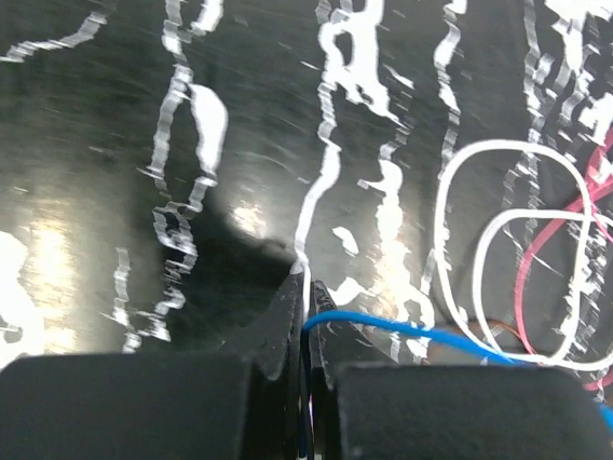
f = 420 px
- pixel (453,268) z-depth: 0.178 m.
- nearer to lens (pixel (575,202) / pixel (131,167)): Pixel (131,167).
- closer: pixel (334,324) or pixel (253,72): Pixel (334,324).
